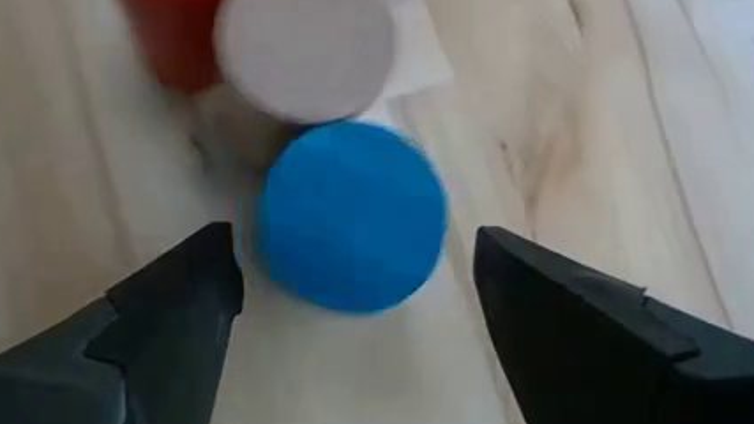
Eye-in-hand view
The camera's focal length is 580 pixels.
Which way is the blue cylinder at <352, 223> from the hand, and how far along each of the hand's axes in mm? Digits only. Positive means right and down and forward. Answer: [-4, -13, -15]
